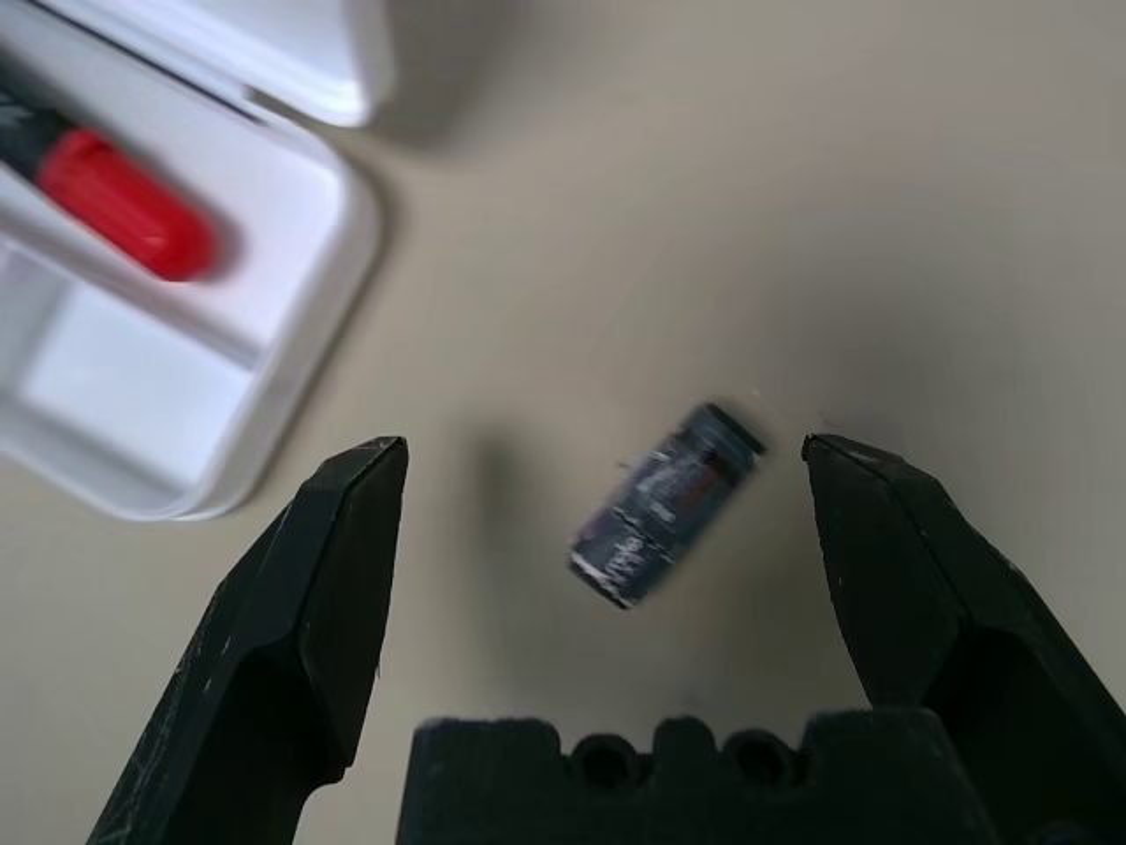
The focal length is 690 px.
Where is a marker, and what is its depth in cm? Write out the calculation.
Pixel: (92, 180)
Opposite edges: (69, 211), (116, 149)
Size in pixels = √((116 - 69)² + (211 - 149)²) = 78 px
Real size ≈ 1.6 cm
Distance from the camera = focal length × real size / size in pixels = 690 × 1.6 / 78 = 14.2 cm
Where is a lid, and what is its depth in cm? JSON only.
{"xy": [314, 53], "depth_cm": 12.2}
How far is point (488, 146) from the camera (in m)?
0.147
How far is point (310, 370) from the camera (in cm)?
14.3
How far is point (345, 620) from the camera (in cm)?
8.9
